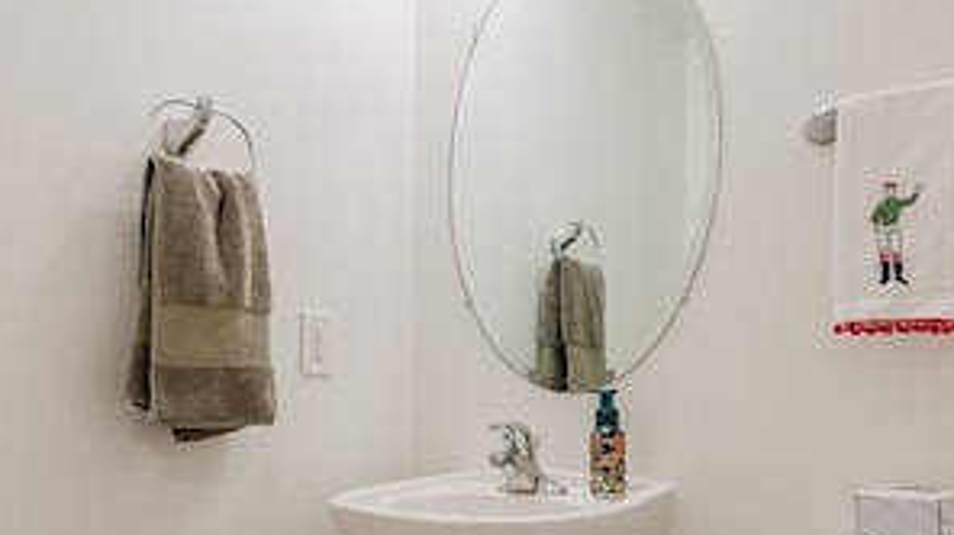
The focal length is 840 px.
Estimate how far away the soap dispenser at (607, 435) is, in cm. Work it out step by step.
Edges: (608, 387), (608, 497)
Actual size ≈ 18.8 cm
Size in pixels = 497 − 387 = 110 px
Distance from the camera = focal length × actual size / size in pixels = 840 × 18.8 / 110 = 143.6 cm
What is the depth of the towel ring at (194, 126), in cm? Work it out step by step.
Edges: (150, 120), (255, 140)
Actual size ≈ 17.2 cm
Size in pixels = √((255 − 150)² + (140 − 120)²) = 107 px
Distance from the camera = focal length × actual size / size in pixels = 840 × 17.2 / 107 = 135.0 cm
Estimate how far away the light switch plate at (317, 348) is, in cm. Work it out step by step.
Edges: (315, 310), (315, 378)
Actual size ≈ 13.0 cm
Size in pixels = 378 − 310 = 68 px
Distance from the camera = focal length × actual size / size in pixels = 840 × 13.0 / 68 = 160.6 cm
